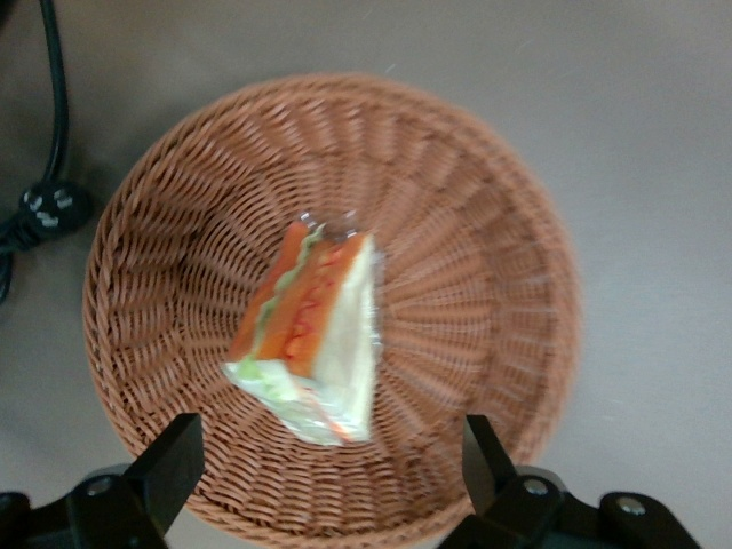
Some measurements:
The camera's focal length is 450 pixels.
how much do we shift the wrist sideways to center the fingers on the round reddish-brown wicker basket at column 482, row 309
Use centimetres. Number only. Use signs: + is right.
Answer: +8.9
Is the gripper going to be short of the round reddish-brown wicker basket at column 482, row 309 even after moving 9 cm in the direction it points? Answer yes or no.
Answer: yes
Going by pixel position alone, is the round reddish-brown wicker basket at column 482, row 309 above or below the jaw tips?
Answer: above
